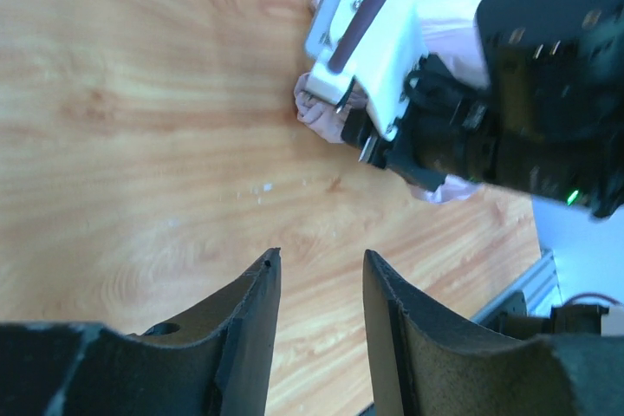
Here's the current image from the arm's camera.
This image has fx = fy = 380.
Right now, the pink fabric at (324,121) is 16.9 cm from the gripper tips.
